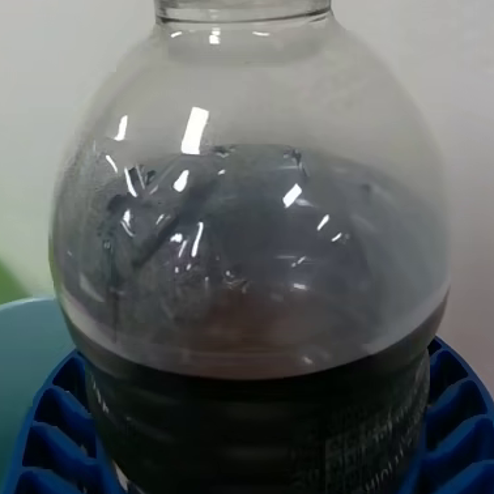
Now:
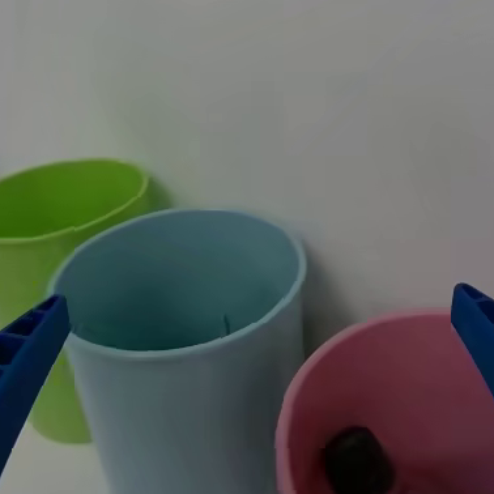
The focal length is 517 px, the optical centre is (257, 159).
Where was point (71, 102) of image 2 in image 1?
out of view
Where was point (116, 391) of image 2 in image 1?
out of view
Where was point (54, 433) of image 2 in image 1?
out of view
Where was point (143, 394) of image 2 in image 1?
out of view
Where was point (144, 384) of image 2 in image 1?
out of view
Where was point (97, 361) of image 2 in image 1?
out of view
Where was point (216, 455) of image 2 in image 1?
out of view
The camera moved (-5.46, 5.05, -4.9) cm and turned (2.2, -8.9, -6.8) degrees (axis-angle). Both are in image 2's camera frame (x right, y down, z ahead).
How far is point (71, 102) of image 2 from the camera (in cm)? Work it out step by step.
Same point in image 1: out of view, so can't triangulate
Depth by eye ≈ 58.3 cm
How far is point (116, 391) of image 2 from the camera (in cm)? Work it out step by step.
Same point in image 1: out of view, so can't triangulate
Depth by eye ≈ 28.5 cm
